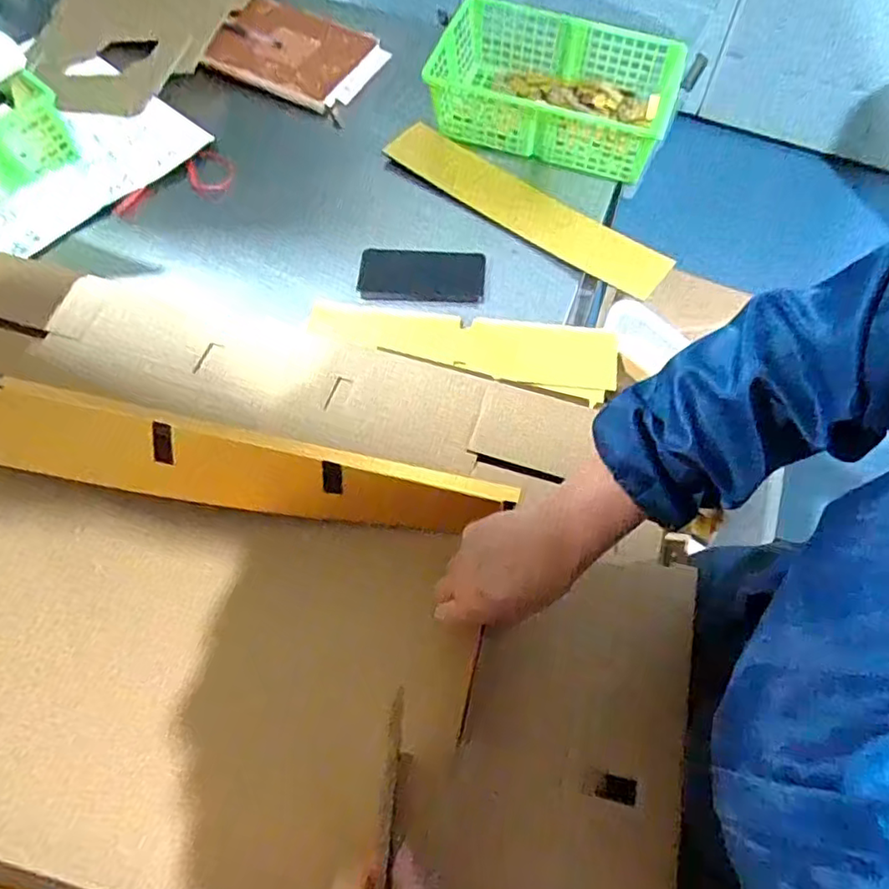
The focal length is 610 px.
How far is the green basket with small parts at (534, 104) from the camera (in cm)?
89.9
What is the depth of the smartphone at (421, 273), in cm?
78.7
